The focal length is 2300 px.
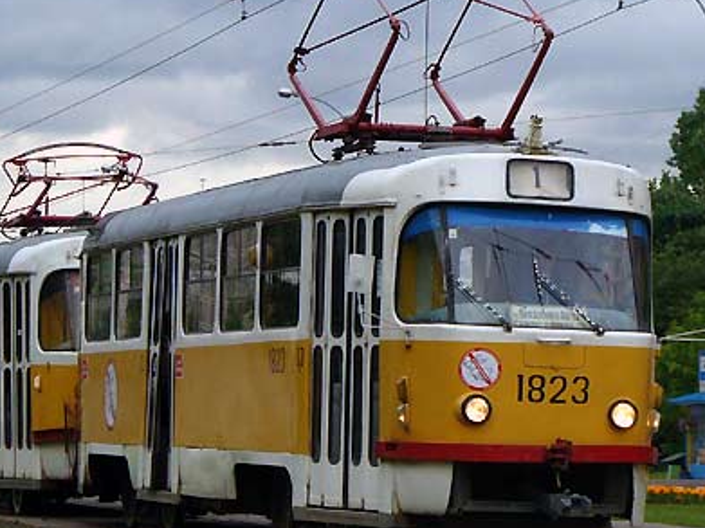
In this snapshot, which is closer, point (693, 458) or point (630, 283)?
point (630, 283)

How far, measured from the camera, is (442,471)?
17816 millimetres

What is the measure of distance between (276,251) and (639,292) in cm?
336

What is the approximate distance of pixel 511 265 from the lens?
18.1m

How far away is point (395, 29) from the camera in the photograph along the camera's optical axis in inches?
861

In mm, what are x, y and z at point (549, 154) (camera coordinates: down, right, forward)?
(-893, 1596, 18680)

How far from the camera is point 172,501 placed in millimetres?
22779

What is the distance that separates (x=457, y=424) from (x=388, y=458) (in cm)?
65

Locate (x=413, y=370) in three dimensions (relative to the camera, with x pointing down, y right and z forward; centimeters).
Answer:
(82, 47, 1778)

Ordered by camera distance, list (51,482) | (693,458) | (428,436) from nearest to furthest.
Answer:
(428,436)
(51,482)
(693,458)

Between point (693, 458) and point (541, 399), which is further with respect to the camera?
point (693, 458)

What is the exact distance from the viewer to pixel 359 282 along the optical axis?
18.2 m

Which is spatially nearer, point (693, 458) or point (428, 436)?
point (428, 436)

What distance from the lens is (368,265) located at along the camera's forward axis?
18.1 meters

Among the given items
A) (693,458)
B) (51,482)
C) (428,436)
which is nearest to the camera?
(428,436)

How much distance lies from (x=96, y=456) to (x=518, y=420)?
892 centimetres

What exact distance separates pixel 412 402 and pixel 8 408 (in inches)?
498

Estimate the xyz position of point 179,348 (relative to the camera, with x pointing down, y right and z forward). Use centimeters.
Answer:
(83, -169, 2241)

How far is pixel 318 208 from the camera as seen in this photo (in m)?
19.2

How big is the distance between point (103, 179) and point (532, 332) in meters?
18.3

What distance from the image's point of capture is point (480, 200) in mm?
18121

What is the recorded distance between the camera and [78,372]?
26873 millimetres

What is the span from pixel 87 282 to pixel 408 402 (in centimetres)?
892
